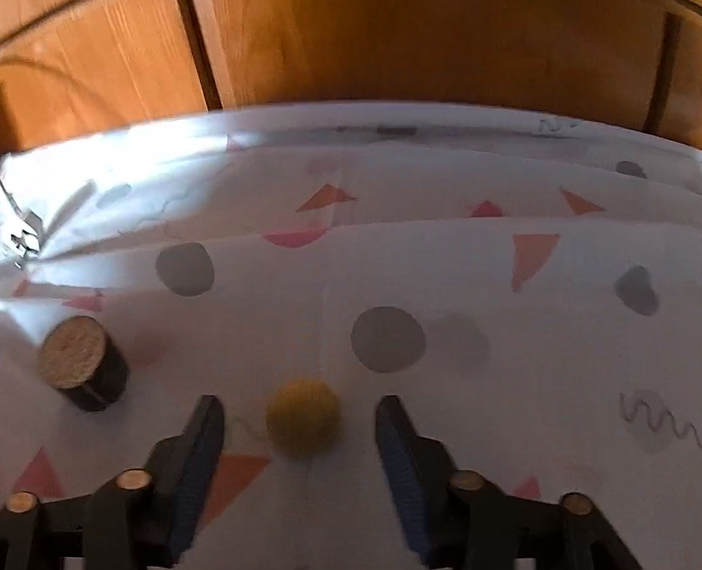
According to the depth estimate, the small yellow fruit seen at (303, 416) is 5 inches from the camera.
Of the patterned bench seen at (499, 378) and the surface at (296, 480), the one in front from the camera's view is the surface at (296, 480).
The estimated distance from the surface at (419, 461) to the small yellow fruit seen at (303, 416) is 2 inches.
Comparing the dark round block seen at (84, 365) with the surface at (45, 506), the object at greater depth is the dark round block seen at (84, 365).
